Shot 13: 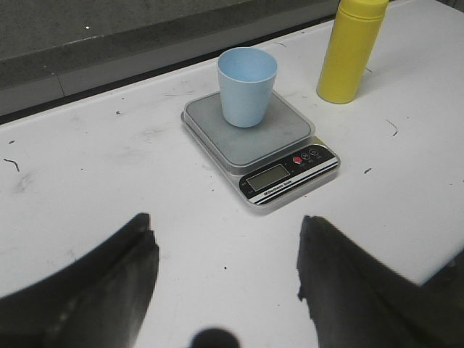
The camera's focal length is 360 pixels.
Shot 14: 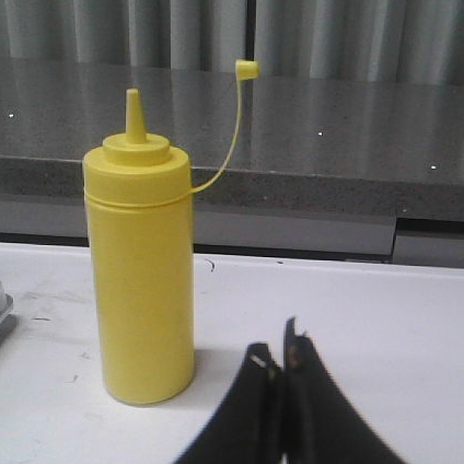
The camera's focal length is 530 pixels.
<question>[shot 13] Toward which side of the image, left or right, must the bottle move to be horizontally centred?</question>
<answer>Left</answer>
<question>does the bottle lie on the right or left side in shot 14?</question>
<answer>Left</answer>
